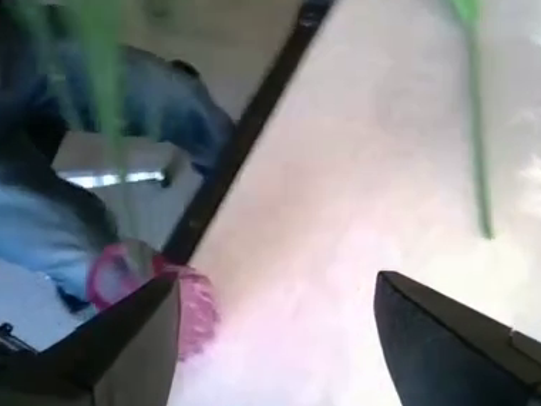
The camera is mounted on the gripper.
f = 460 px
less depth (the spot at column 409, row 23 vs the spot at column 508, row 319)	spot at column 508, row 319
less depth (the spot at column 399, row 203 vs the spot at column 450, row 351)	spot at column 450, row 351
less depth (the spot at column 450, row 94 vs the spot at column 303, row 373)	spot at column 303, row 373
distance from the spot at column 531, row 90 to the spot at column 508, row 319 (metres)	0.182
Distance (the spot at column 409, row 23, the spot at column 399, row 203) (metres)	0.171
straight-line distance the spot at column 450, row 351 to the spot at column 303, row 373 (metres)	0.224
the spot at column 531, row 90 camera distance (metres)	0.367
